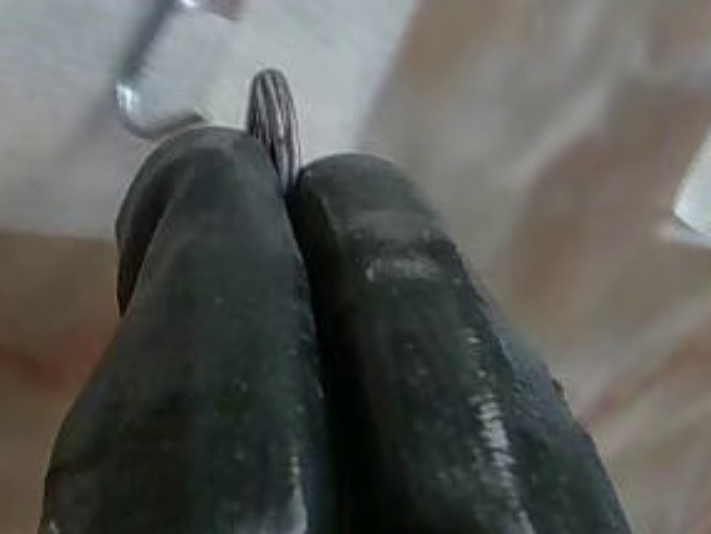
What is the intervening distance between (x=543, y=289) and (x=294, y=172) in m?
0.13

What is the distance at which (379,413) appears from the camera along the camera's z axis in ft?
0.21

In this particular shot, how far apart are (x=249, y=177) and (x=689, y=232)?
200mm

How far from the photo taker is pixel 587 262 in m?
0.24

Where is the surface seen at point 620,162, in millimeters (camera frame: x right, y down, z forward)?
(55, -23, 224)

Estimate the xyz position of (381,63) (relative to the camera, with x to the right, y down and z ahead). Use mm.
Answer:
(4, -30, 148)

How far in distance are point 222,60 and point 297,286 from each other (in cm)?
6.3

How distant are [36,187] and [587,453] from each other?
0.08 meters

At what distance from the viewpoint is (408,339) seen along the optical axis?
0.07 m

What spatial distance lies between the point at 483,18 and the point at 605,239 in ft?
0.31

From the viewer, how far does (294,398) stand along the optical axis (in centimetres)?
6.0

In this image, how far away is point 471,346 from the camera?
0.07m

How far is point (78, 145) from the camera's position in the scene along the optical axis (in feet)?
0.39

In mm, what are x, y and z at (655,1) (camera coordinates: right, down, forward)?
(56, -50, 194)

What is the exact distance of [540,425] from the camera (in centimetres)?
6.3

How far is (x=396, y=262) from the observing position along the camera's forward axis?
7.2cm

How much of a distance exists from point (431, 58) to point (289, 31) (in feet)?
0.11

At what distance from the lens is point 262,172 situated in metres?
0.10
